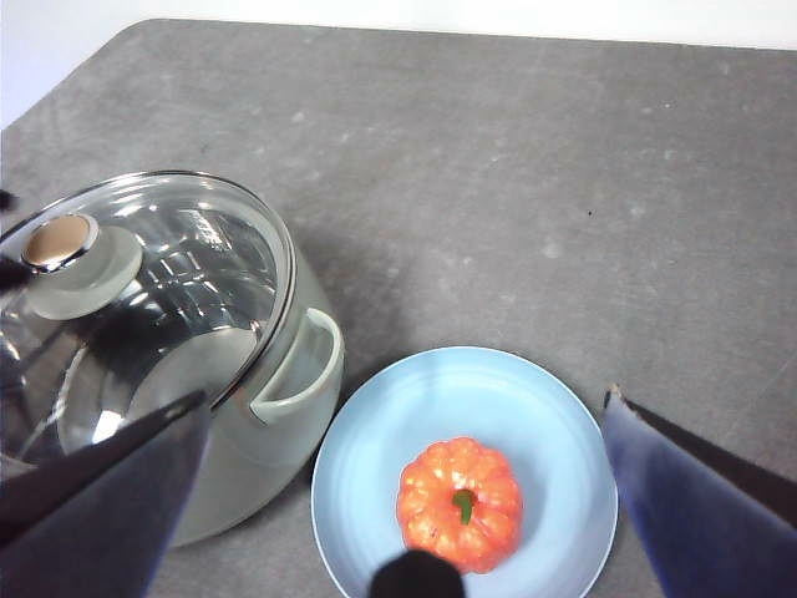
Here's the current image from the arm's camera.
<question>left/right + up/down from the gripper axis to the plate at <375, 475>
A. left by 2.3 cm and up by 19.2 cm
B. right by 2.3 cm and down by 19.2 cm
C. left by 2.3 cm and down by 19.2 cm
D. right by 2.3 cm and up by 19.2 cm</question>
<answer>C</answer>
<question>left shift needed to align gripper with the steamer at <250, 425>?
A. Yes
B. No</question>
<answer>A</answer>
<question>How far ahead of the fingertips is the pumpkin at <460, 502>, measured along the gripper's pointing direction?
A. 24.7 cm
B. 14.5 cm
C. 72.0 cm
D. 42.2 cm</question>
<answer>B</answer>
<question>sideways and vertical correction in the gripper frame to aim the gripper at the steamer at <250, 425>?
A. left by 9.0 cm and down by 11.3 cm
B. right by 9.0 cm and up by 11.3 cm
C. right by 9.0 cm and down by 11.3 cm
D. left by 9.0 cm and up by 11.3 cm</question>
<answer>A</answer>
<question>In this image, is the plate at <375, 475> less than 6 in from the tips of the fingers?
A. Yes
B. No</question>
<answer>B</answer>
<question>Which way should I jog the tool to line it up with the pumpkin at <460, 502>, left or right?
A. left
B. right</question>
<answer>B</answer>
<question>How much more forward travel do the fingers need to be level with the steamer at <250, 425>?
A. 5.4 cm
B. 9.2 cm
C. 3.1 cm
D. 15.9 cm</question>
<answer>D</answer>
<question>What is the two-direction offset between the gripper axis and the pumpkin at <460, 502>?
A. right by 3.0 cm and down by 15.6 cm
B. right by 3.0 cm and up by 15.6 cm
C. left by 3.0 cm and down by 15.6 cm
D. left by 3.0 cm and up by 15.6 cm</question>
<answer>A</answer>
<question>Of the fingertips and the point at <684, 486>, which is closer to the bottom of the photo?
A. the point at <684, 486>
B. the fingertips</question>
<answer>A</answer>
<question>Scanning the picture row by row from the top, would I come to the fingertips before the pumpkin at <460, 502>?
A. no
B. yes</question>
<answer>B</answer>
